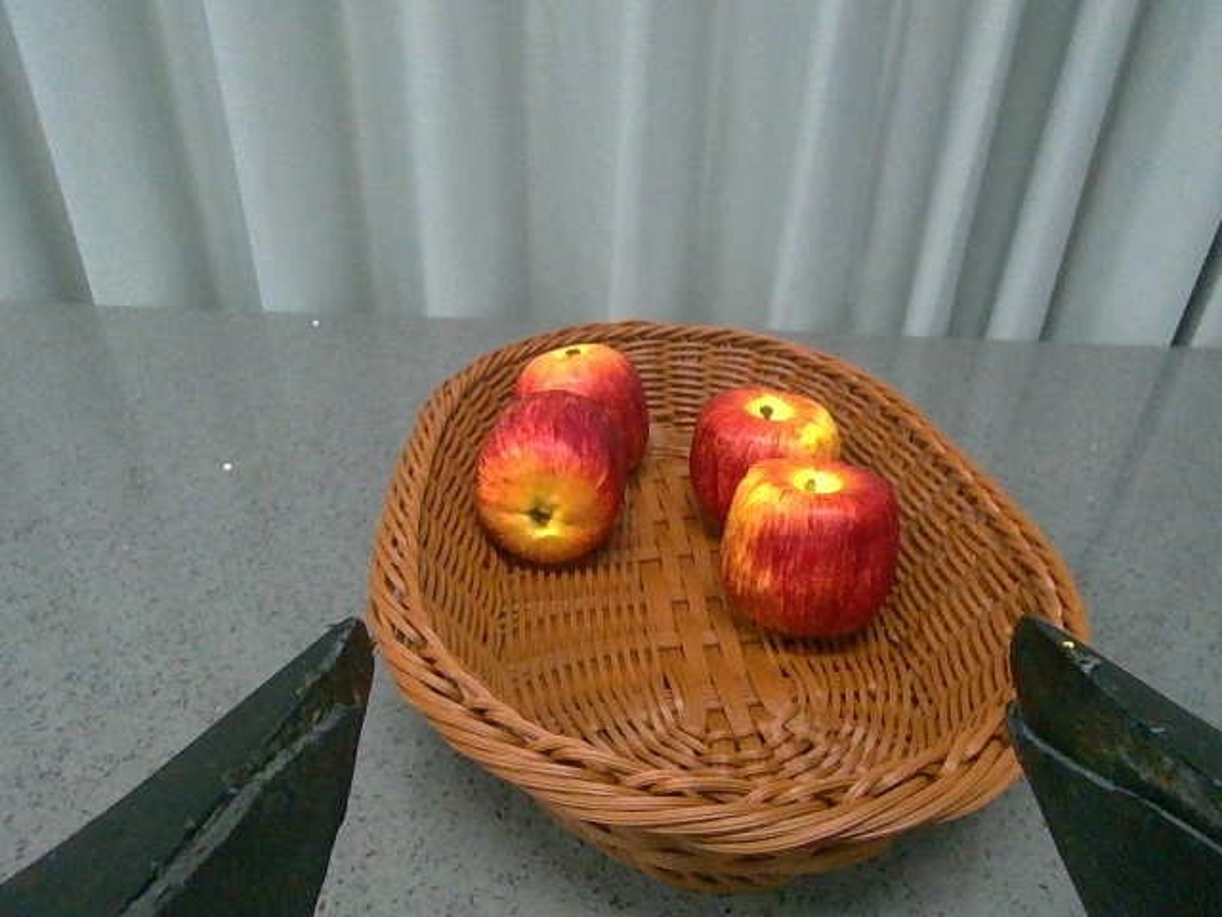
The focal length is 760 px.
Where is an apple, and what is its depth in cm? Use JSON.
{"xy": [812, 526], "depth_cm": 27.1}
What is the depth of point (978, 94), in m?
0.573
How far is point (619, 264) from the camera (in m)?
0.639
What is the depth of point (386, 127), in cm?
61.3
